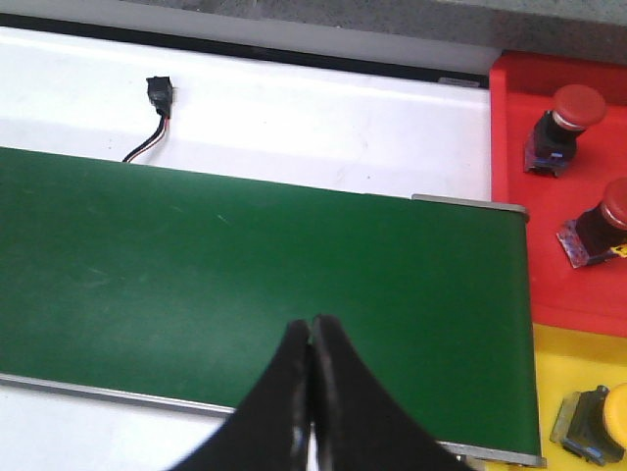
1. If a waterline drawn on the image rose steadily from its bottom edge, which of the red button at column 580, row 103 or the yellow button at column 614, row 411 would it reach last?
The red button.
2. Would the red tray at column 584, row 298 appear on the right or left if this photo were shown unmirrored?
Right.
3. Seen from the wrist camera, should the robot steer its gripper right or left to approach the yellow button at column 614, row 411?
Right.
